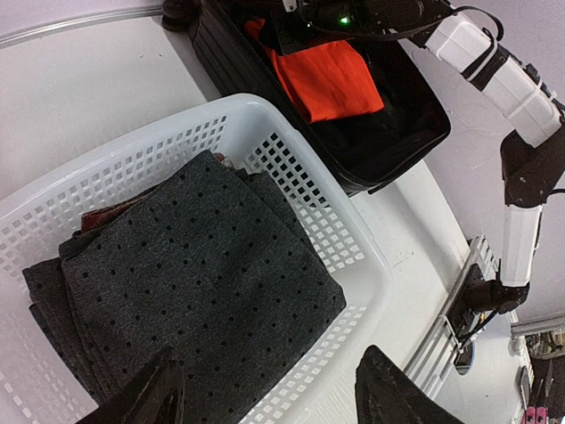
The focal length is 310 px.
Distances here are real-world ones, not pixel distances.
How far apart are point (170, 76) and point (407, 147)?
1.210ft

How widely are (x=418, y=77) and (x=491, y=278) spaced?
1.690ft

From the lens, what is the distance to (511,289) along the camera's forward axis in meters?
0.42

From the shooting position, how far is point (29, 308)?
166 millimetres

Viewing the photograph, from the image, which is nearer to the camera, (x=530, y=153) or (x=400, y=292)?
(x=530, y=153)

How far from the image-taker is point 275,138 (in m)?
0.31

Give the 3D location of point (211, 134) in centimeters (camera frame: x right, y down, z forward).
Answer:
(-7.0, -7.8, 29.2)

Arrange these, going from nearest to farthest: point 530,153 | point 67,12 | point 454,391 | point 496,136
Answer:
1. point 530,153
2. point 67,12
3. point 454,391
4. point 496,136

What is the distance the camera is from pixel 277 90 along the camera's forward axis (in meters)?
0.31

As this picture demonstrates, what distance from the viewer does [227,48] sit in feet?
1.10

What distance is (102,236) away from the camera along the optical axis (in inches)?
7.58

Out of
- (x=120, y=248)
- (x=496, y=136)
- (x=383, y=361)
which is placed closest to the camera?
(x=383, y=361)

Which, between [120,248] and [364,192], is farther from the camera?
[364,192]

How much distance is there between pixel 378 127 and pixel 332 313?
34.9 cm

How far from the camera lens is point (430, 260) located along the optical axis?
53.4 cm

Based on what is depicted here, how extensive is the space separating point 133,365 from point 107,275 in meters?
0.07

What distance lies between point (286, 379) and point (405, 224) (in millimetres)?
375

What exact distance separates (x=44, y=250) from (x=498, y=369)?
88.8cm

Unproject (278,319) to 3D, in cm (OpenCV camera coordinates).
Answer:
(-0.3, 9.3, 25.4)

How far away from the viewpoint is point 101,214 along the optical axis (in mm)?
226

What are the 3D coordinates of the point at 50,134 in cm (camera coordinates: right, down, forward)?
(-26.2, -8.7, 26.8)

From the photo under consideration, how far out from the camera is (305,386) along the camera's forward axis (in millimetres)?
232

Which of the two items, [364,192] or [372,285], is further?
[364,192]
